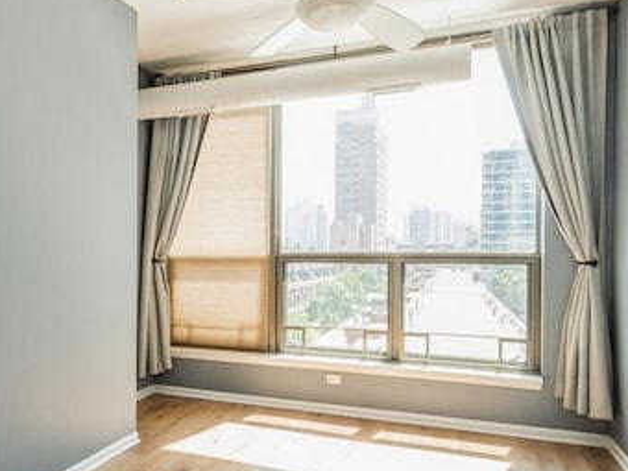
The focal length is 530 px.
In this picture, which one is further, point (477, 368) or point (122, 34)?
point (477, 368)

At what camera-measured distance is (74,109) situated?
2.78 m

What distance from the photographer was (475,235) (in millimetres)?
4148

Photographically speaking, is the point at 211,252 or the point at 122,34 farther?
the point at 211,252

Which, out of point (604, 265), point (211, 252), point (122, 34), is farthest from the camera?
point (211, 252)

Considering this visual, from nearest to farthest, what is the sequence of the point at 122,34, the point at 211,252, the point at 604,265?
the point at 122,34 → the point at 604,265 → the point at 211,252

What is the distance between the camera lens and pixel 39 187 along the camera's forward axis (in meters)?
2.51

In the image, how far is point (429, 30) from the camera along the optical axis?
4056 mm

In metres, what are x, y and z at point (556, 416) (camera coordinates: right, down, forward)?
(1.57, 1.21, 3.92)

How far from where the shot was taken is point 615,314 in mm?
3715

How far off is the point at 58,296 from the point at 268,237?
6.72 ft

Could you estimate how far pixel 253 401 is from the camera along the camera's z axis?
434 centimetres

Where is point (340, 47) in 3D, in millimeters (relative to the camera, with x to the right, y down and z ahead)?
(170, -1453, 4193)

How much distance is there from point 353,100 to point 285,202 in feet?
3.21

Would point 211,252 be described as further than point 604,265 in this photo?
Yes

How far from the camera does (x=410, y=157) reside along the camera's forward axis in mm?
4252

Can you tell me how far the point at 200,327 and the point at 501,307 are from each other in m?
2.35

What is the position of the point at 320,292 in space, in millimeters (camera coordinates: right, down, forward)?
(17, 470, 4446)

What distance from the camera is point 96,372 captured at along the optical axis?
2999 millimetres

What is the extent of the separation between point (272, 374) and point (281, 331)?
14.0 inches

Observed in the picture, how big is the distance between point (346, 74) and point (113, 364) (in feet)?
8.07

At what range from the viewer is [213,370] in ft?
14.5

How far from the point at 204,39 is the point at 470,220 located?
2383 millimetres
